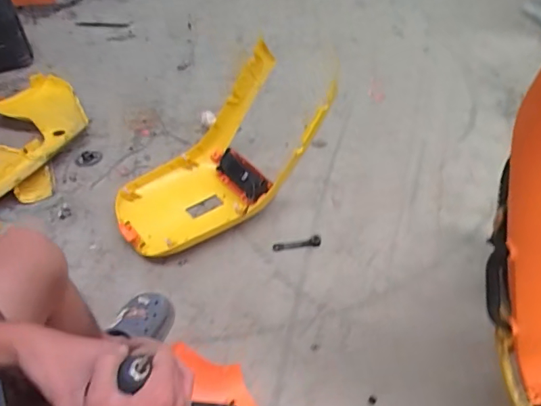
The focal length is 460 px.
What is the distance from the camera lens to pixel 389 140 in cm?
146.5

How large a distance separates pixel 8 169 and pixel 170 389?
1.134 metres

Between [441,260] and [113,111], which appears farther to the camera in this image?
[113,111]

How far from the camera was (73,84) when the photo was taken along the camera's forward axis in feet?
5.642

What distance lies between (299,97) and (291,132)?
160 millimetres

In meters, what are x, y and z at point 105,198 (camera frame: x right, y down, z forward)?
(-0.470, -0.013, 1.323)

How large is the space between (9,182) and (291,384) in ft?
3.086

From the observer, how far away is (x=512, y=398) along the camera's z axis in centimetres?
67.4

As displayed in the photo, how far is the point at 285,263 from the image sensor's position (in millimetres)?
1149

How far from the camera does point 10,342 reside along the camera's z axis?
0.437 meters

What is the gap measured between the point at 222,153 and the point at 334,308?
53.7 centimetres

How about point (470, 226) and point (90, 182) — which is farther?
point (90, 182)

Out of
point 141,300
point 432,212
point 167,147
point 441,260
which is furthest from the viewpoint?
point 167,147

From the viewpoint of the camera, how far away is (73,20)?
2.045 metres

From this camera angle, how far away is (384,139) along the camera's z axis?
146.4cm

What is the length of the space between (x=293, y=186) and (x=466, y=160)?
527 millimetres

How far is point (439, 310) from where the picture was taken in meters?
1.035

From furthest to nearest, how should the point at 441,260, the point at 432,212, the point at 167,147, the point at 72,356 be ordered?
1. the point at 167,147
2. the point at 432,212
3. the point at 441,260
4. the point at 72,356

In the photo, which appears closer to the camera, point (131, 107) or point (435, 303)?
point (435, 303)

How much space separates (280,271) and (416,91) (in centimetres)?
86.9

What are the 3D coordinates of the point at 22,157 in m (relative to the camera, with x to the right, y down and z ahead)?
(-0.744, -0.137, 1.396)

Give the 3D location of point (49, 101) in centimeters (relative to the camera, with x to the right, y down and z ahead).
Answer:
(-74.2, -34.1, 155.8)

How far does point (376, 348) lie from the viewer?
98.4cm
